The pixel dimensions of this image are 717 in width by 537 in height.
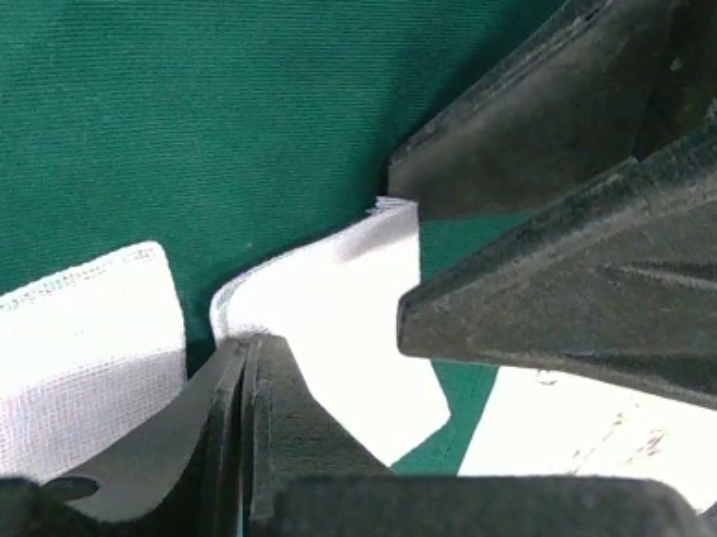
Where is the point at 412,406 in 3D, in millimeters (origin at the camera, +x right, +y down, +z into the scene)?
(12, 33, 175)

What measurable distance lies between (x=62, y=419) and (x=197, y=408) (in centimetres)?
4.0

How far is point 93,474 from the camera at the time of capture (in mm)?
76

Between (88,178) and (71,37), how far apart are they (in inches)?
0.89

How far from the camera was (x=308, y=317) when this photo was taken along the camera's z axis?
0.487 ft

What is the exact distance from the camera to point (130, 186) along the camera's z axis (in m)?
0.122

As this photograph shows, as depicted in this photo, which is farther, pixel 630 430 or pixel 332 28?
pixel 630 430

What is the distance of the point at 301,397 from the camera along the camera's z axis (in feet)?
0.349

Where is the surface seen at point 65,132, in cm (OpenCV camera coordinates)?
(-4.7, -2.2, 11.2)

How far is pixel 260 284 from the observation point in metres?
0.139

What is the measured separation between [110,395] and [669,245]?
96 millimetres

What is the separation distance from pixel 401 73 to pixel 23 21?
0.074m

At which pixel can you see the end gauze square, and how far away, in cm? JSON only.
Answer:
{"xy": [339, 319], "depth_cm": 15.4}

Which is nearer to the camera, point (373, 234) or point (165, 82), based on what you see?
point (165, 82)

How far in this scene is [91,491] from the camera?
70 millimetres

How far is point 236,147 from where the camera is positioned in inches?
5.17

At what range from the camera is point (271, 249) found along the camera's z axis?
0.143m

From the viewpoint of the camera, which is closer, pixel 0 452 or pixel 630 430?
pixel 0 452
